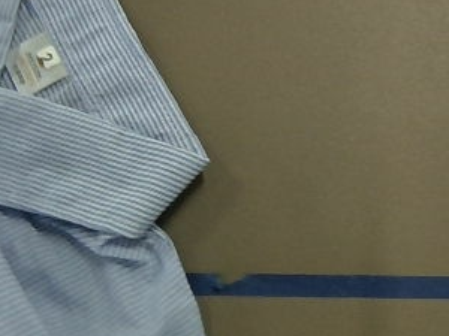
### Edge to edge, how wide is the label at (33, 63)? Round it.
about 1 inch

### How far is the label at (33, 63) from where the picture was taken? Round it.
about 13 inches

